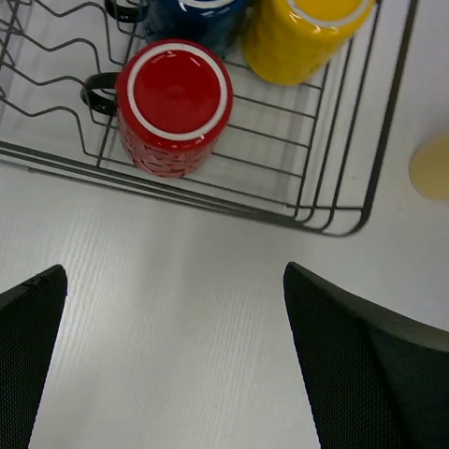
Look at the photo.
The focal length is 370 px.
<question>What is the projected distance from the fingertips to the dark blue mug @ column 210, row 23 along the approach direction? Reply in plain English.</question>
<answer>0.208 meters ahead.</answer>
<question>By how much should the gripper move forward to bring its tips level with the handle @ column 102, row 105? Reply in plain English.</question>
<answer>I'd say 0.208 meters.</answer>
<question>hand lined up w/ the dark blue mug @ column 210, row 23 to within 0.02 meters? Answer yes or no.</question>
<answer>No.</answer>
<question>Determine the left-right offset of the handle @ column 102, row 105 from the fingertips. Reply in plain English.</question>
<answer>My estimate is 0.063 meters left.</answer>
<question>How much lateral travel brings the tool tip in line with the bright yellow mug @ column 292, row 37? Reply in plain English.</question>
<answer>Looks like 0.092 meters right.</answer>
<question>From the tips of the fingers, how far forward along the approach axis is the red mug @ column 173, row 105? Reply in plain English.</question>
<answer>Approx. 0.145 meters.</answer>
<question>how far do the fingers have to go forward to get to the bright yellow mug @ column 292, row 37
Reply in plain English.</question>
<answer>Close to 0.208 meters.</answer>
